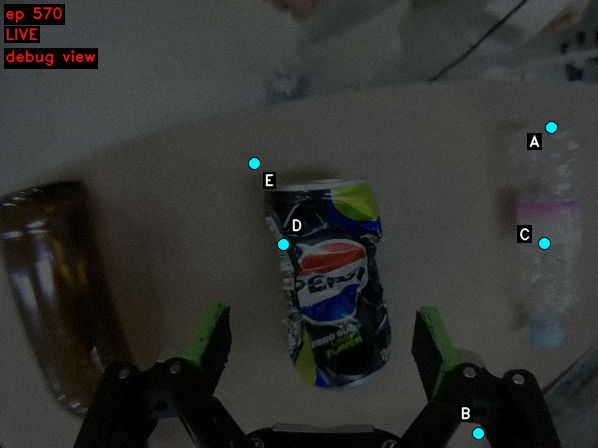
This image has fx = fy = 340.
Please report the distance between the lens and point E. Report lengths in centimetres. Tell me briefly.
The range from the camera to point E is 17.9 cm.
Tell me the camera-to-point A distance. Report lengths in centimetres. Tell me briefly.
From the lens, point A is about 21.3 cm away.
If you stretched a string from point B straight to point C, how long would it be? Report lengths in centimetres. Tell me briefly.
As the crow flies, point B to point C is 20.1 cm.
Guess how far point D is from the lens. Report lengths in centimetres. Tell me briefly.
The distance from the camera to point D is 15.2 cm.
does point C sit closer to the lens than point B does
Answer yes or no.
Yes.
